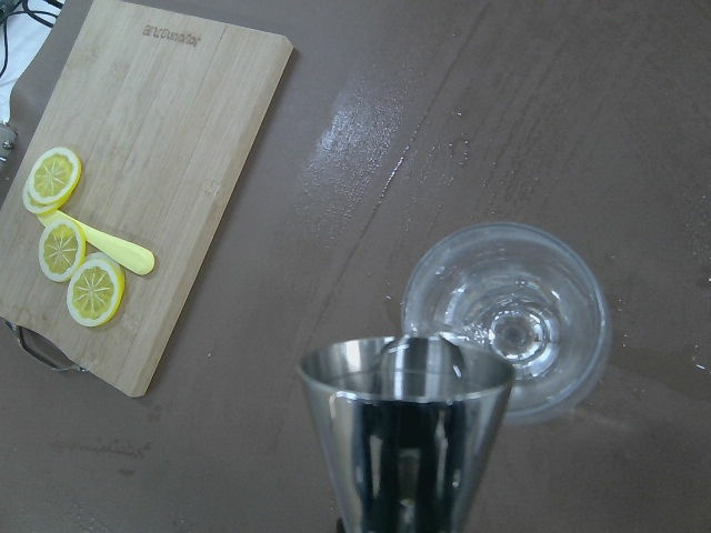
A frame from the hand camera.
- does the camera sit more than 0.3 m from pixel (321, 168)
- Yes
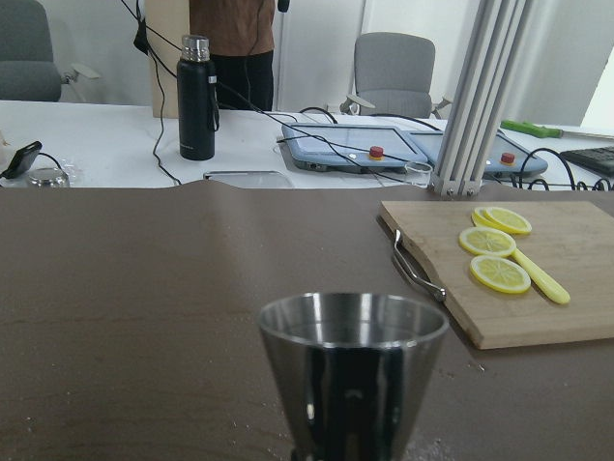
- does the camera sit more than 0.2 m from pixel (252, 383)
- Yes
